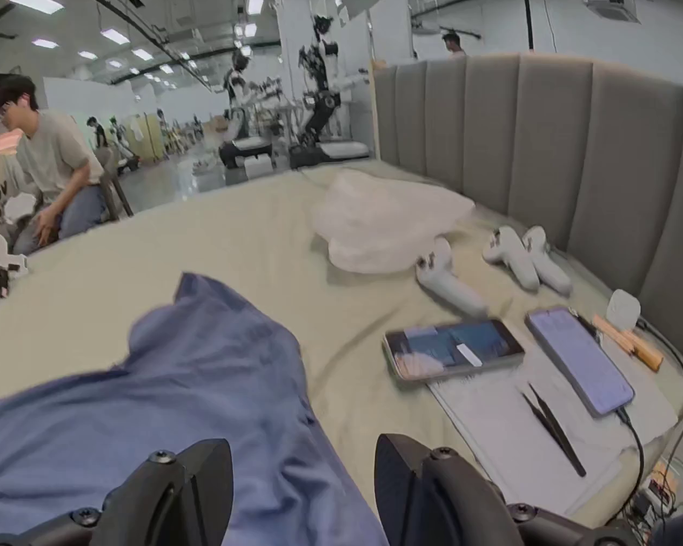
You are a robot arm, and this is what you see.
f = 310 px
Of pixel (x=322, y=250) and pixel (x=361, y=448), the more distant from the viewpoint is pixel (x=322, y=250).
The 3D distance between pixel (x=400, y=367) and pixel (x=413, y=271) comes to 0.198 m.
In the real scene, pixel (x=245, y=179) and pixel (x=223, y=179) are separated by 0.451 m, point to point.
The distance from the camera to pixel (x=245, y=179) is 3.252 m.
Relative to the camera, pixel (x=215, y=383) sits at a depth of 0.282 m.
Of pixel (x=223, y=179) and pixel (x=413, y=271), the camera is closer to pixel (x=413, y=271).
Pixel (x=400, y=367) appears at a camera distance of 0.288 m.
